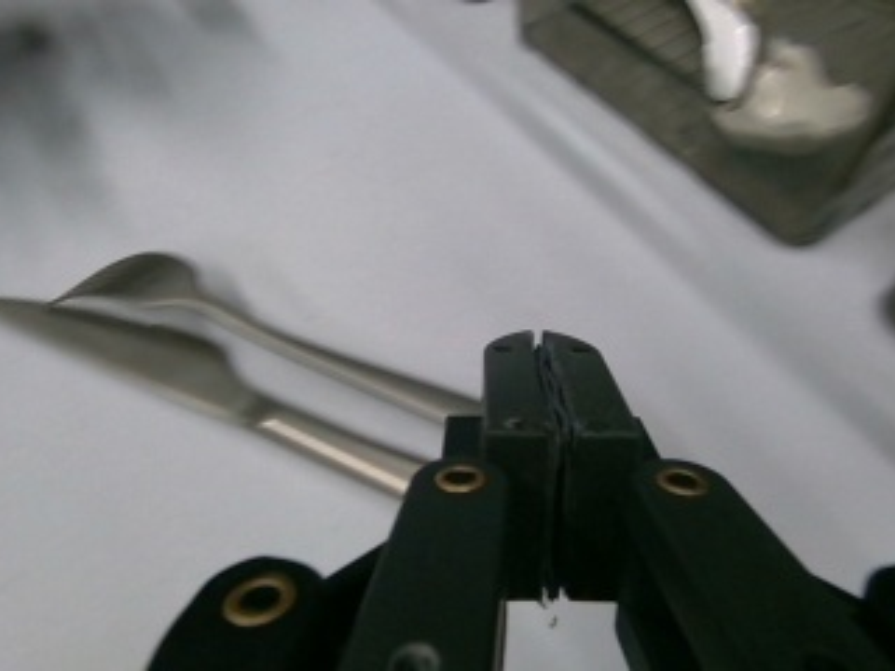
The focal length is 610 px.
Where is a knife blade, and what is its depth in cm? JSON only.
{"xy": [155, 356], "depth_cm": 18.7}
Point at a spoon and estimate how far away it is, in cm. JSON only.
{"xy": [152, 280], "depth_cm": 18.4}
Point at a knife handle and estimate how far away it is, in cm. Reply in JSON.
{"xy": [378, 465], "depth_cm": 15.9}
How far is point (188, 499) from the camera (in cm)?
16.5
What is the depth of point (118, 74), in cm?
27.4
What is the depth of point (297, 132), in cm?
23.8
